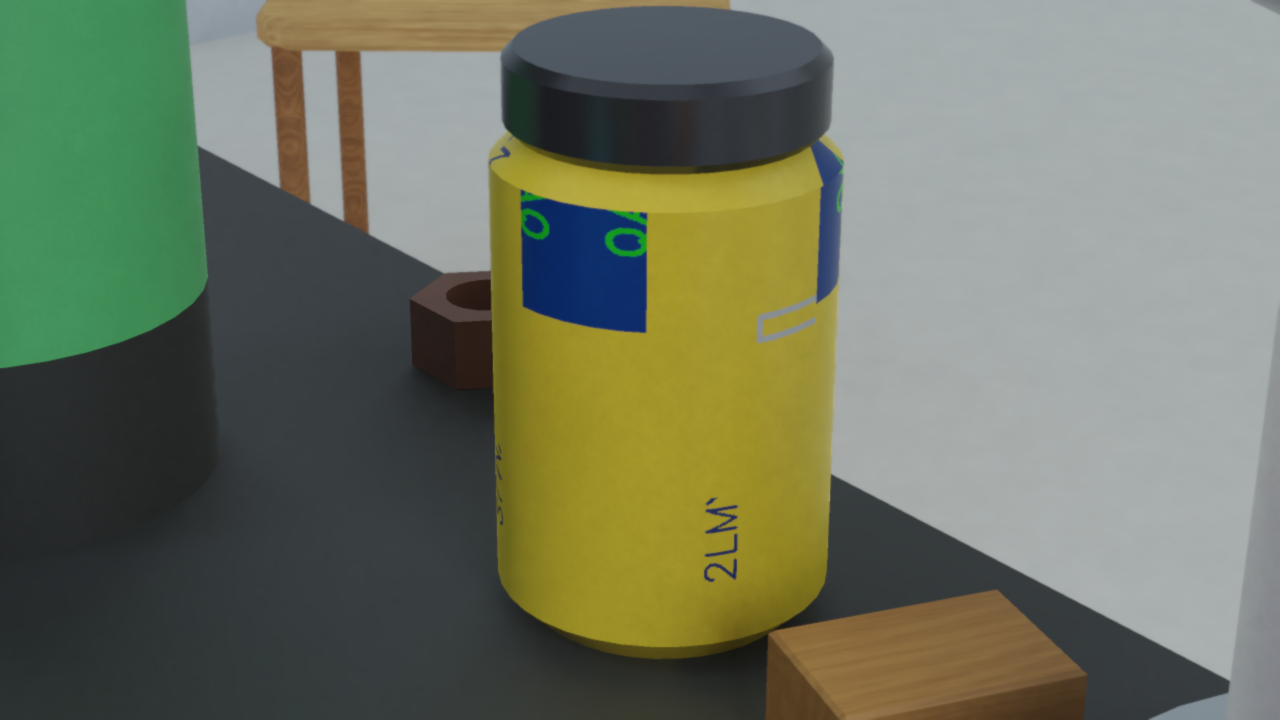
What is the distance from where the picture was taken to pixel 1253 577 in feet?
0.804

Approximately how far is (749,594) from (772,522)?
0.014 metres

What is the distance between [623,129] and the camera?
0.344m

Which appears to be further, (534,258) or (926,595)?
(926,595)

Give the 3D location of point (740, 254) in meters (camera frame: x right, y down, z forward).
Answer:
(0.016, -0.017, 0.351)

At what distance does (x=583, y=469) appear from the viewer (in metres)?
0.368

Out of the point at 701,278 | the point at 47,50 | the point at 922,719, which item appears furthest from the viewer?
the point at 47,50

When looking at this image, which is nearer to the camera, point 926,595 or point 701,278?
point 701,278

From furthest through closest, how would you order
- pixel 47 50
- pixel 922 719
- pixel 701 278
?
pixel 47 50 → pixel 701 278 → pixel 922 719

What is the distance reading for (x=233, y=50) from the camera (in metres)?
3.634

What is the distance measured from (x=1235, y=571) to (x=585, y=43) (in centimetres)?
170.0

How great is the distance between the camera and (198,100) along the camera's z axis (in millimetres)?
3355

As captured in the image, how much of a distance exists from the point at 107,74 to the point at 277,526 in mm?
96

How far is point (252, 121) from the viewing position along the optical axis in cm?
325.1

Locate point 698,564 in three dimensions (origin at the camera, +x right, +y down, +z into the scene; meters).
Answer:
(0.010, 0.035, 0.372)

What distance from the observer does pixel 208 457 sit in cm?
45.1

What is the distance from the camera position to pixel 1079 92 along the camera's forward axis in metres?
3.417

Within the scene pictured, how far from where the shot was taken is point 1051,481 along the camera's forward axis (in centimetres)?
212.5

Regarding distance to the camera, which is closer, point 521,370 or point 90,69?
point 521,370

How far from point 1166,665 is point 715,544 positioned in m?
0.085

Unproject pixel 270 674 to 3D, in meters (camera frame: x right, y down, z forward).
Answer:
(-0.065, 0.056, 0.380)

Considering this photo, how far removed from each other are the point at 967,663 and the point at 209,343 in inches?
7.45
